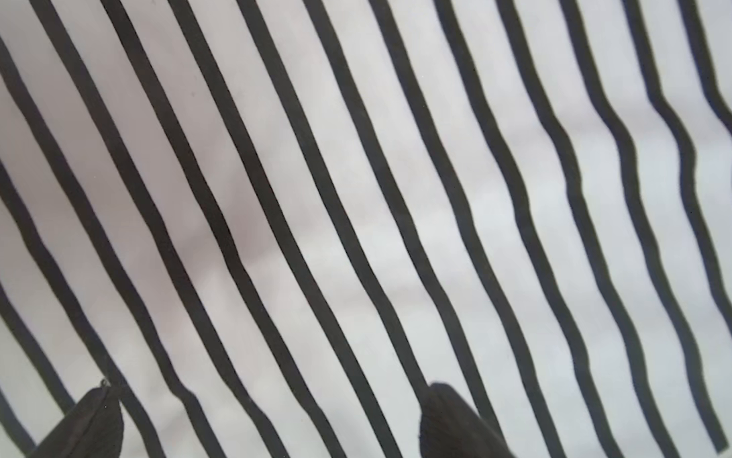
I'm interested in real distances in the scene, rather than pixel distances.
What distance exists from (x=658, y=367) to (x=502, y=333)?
6.3 cm

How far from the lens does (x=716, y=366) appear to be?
207mm

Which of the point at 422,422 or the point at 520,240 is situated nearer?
the point at 422,422

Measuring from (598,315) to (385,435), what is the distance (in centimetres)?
8.5

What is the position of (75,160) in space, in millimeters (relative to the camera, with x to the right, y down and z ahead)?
(-88, -19, 120)

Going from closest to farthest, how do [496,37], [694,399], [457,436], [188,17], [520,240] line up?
[457,436], [188,17], [496,37], [520,240], [694,399]

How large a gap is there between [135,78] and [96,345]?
82 millimetres

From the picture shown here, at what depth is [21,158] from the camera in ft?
0.38

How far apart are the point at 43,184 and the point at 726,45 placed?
22.6cm

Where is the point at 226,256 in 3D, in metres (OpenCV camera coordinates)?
(-0.046, 0.008, 0.142)

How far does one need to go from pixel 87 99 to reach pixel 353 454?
145mm

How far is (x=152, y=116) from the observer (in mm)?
124

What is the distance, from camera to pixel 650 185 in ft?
0.59

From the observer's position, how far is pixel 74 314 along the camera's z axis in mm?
132

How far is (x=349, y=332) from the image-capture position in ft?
0.53

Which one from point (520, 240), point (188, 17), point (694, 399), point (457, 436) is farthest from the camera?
point (694, 399)

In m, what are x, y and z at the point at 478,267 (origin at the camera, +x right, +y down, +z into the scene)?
(0.036, 0.011, 0.169)

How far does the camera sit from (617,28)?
0.16 m

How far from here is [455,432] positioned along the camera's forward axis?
9.0cm

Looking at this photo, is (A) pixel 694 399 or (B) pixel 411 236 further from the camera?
(A) pixel 694 399

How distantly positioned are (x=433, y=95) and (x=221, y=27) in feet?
0.23

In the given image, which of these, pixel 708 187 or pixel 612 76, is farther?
pixel 708 187

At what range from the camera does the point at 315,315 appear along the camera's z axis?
0.16 m
